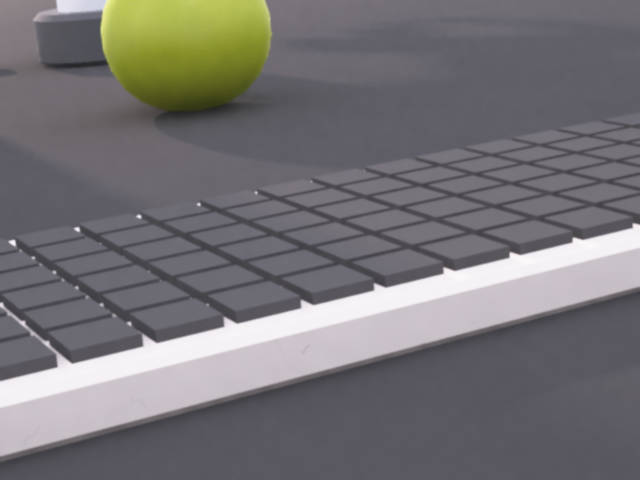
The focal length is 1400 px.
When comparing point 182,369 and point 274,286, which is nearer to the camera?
point 182,369

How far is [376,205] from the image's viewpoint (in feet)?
1.289

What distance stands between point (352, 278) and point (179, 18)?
352 mm

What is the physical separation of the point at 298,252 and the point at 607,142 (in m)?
0.141

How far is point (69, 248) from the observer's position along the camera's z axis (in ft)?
1.236

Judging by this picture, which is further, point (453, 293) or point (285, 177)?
point (285, 177)

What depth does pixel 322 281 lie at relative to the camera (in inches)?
12.77

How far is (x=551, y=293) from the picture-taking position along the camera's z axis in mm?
336

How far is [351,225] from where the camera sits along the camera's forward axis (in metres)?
0.377

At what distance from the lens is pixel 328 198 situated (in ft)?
1.334

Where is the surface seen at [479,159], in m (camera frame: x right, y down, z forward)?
(0.050, -0.025, 0.440)

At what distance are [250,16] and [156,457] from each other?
41.8cm

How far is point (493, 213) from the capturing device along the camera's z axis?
37.2 cm

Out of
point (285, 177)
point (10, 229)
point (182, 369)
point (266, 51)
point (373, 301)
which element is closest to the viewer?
point (182, 369)

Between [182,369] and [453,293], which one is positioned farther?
[453,293]

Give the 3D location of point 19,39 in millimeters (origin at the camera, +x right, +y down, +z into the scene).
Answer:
(-244, -163, 1139)

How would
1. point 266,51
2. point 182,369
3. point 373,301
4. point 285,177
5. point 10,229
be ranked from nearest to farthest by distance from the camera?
point 182,369 < point 373,301 < point 10,229 < point 285,177 < point 266,51

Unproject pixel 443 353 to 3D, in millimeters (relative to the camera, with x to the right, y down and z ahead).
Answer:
(28, 26, 320)

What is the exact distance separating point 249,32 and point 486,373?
0.390 meters

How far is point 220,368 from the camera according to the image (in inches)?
11.74

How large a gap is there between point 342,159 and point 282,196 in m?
0.133

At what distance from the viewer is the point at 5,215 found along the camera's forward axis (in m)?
0.503

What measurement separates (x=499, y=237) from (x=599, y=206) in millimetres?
41
